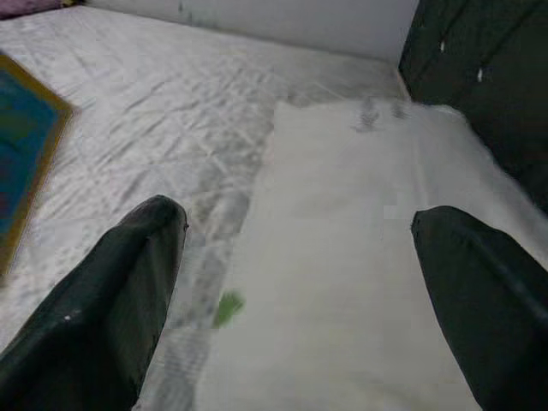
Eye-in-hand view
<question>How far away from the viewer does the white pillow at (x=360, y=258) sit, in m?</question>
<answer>Maybe 0.265 m.</answer>
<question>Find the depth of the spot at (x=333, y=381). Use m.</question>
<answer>That's 0.211 m.</answer>
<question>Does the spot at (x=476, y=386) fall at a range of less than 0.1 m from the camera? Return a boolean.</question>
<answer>true</answer>
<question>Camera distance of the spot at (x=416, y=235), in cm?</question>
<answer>Estimated at 10.5 cm.</answer>
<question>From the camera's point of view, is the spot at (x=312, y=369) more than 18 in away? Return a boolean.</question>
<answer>false</answer>
